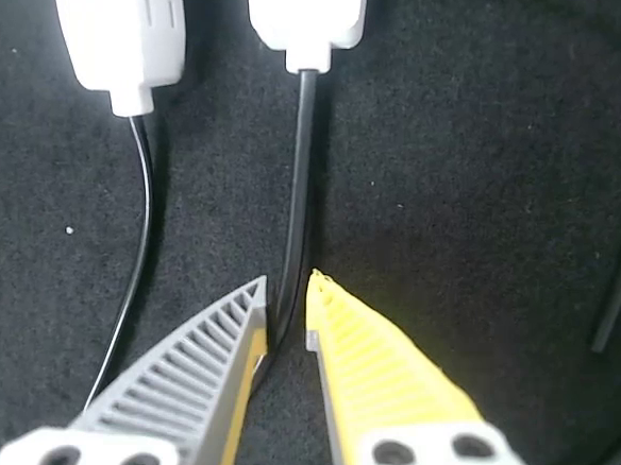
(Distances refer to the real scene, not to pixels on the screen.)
Distance (point [35, 237], point [249, 240]):
0.07 meters.
point [35, 237] or point [347, 48] in front:
Point [347, 48].
viewer distance to point [473, 294]:
0.14 meters.
real distance point [466, 245] to point [347, 48]:
0.06 meters.
